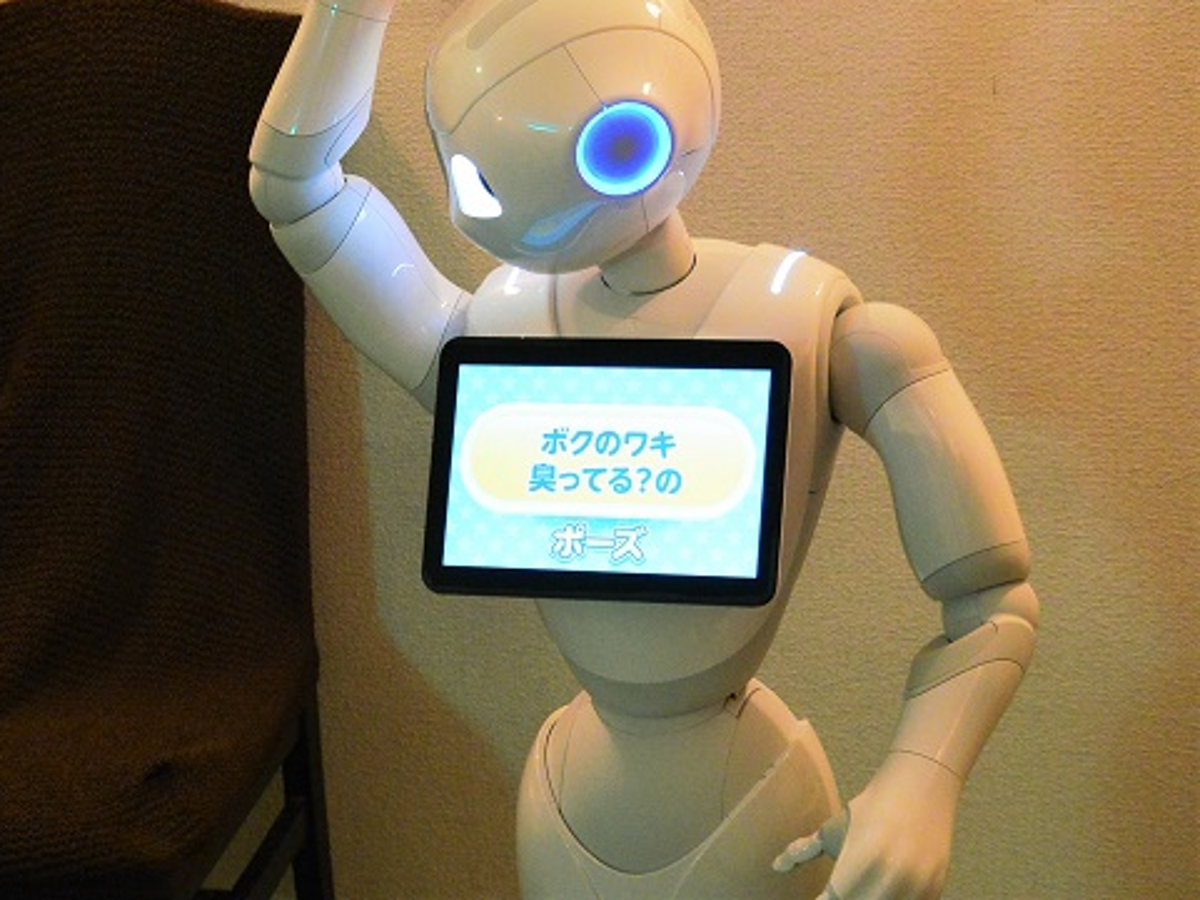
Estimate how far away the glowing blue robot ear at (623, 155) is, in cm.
224.5
